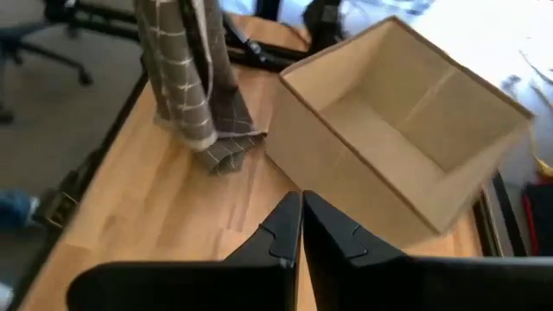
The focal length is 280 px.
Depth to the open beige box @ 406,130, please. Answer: ~626 mm
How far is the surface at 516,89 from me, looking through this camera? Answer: ~2089 mm
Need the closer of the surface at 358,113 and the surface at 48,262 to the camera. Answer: the surface at 48,262
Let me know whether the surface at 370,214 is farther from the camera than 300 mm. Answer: yep
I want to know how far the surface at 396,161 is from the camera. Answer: ~602 mm
